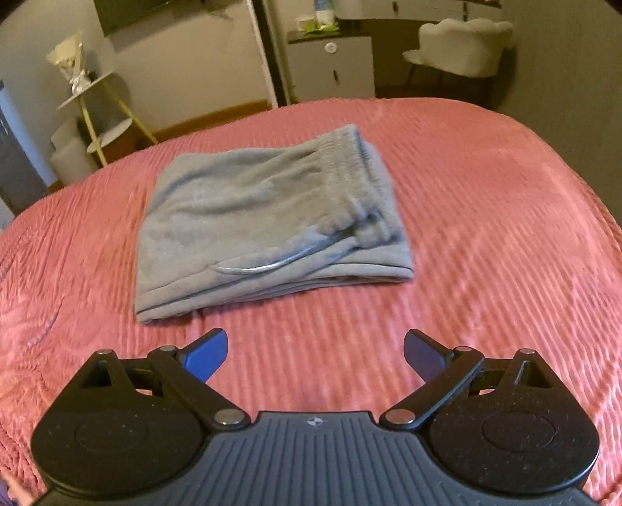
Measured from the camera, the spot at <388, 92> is 1.477 m away.
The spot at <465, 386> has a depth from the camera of 0.068 m.
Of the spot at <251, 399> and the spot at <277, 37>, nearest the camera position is the spot at <251, 399>.
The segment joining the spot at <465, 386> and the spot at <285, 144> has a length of 0.515 m.
